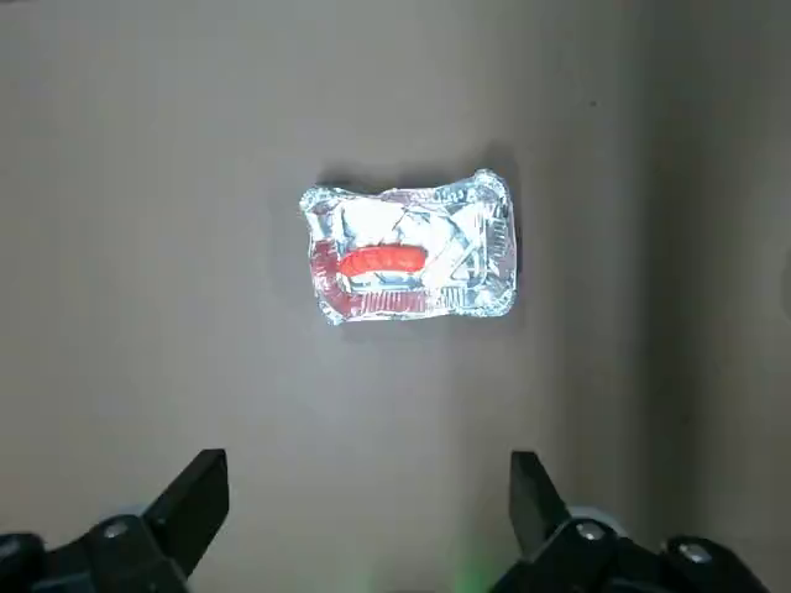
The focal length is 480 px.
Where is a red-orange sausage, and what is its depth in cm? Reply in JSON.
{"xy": [377, 258], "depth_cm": 55.8}
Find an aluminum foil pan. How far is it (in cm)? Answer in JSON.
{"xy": [429, 252], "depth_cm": 56.1}
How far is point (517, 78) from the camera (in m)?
0.51
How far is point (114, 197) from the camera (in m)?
0.57
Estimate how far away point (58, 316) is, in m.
0.61
